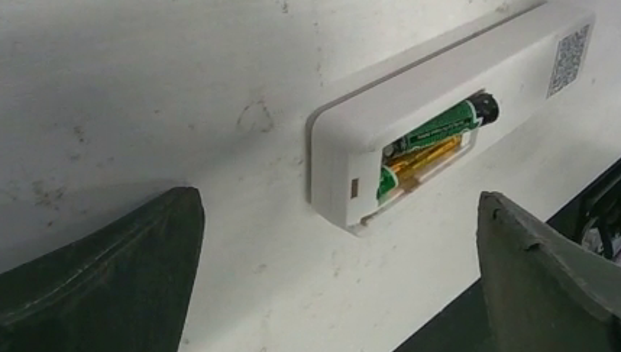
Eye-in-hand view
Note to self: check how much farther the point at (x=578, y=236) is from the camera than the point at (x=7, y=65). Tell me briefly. Around 0.337 m deeper.
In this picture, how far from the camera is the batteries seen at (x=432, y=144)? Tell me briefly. Looks like 0.190 m.
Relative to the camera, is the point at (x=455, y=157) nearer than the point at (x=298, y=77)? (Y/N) N
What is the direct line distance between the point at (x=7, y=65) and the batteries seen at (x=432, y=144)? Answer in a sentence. My estimate is 0.120 m.
